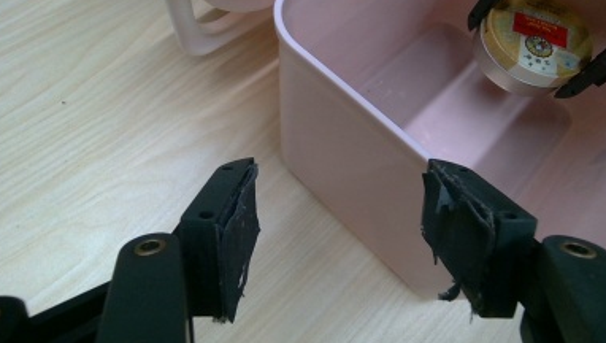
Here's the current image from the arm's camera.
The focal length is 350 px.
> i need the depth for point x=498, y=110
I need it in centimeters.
around 27.2 centimeters
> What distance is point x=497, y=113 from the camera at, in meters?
around 0.271 meters
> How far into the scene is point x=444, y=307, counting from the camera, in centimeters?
around 21.3 centimeters
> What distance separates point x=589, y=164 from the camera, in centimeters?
around 25.4 centimeters
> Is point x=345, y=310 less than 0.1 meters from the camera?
nope
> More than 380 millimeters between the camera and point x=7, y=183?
nope
